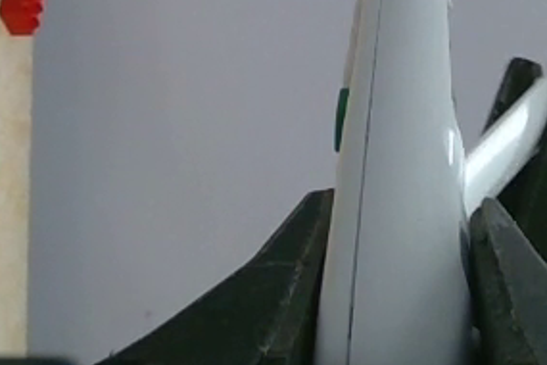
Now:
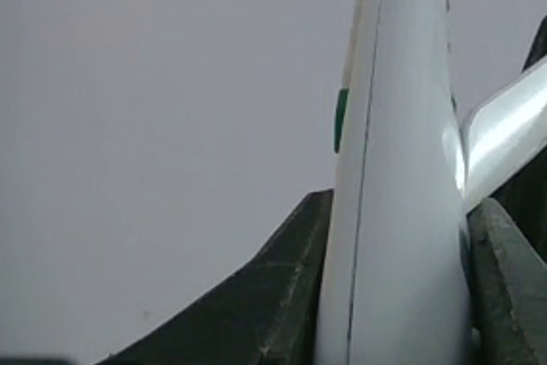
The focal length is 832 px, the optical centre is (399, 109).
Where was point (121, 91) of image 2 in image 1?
[202, 137]
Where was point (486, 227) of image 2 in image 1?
on the gripper
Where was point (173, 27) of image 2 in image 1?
[255, 80]
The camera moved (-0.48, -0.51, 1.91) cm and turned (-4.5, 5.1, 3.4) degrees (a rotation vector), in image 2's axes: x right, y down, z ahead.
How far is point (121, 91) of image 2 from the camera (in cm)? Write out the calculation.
Same point in image 1: (202, 137)
Lens distortion: small
With the camera's turn undone = (202, 137) rotated by (4.5, -5.1, -3.4) degrees = (122, 86)
Shift in y = 86 - 91 = -5 px, too small to triangulate
Depth by eye ≈ 77.3 cm
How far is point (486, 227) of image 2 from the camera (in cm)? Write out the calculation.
Same point in image 1: it moves with the camera, so can't triangulate
Depth by eye ≈ 12.7 cm
